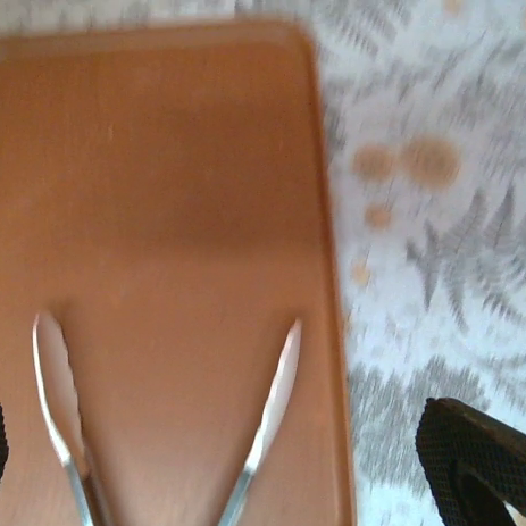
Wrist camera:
how much further does the gripper need to advance to be level with the bare brown tray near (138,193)
around 23.5 cm
Tell me if the bare brown tray is further right than the fingers.
no
